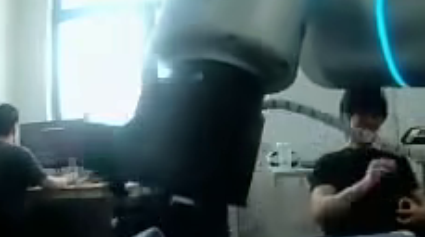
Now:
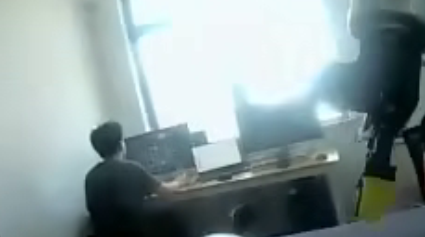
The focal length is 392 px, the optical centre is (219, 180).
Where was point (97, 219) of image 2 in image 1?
out of view
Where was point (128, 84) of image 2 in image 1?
[40, 68]
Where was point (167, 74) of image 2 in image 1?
[81, 65]
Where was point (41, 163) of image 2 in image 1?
out of view
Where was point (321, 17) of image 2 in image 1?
hidden
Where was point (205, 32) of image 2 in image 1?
[129, 27]
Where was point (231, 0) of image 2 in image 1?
[163, 0]
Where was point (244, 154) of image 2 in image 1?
hidden
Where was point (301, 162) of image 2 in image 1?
hidden
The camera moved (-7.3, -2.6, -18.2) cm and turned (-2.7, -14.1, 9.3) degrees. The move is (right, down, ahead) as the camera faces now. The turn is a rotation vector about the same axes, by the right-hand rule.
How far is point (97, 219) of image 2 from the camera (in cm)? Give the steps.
In image 1: out of view, so can't triangulate
Depth ≈ 221.8 cm
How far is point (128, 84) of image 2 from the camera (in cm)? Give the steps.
In image 1: (40, 68)
Lens distortion: too large to triangulate
Depth ≈ 321.0 cm
